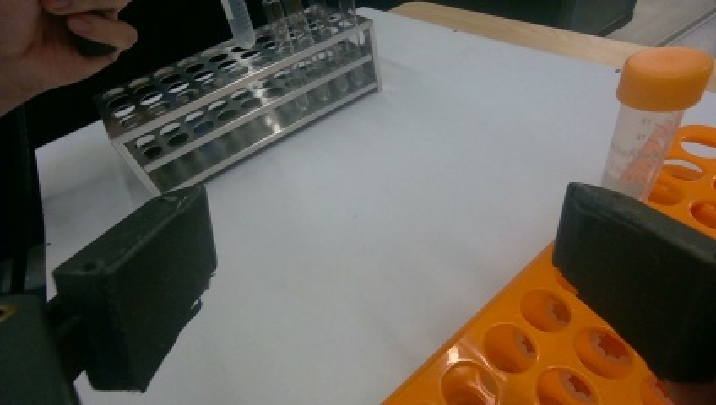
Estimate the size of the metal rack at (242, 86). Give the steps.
Real size ≈ 24.1 cm
Edges: (119, 150), (374, 44)
Apparent size = sqrt((374 - 119)^2 + (150 - 44)^2) = 276 px
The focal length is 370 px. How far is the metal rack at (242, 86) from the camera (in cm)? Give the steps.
Depth = focal length * real size / apparent size = 370 * 24.1 / 276 = 32.3 cm
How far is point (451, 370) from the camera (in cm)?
13.6
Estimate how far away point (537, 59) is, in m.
0.38
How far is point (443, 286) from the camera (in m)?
0.21
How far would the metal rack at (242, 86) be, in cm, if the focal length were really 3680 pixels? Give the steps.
Depth = focal length * real size / apparent size = 3680 * 24.1 / 276 = 321.3 cm
